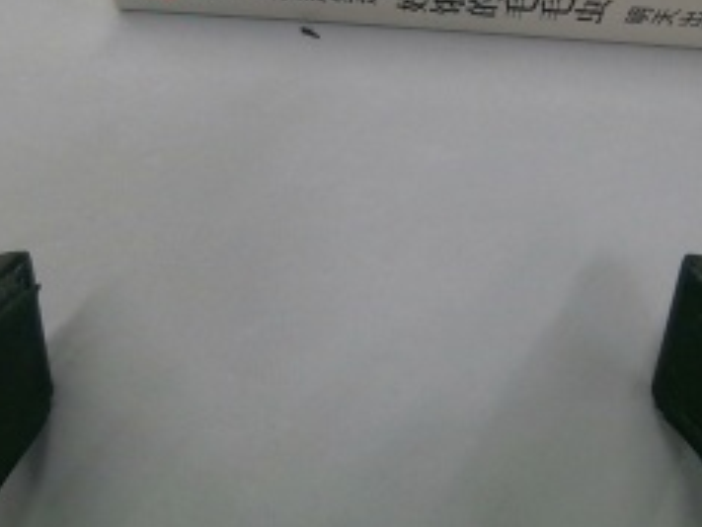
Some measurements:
- The spot at (238, 131) or the spot at (608, 487), farther from camera?
- the spot at (238, 131)
- The spot at (490, 39) or the spot at (117, 238), farther from camera?
- the spot at (490, 39)
- Taking 9 centimetres as the threshold, is the spot at (336, 45) beyond it from the camera? (Y/N)
- Y
- The spot at (194, 4) — depth?
- 12.2 centimetres
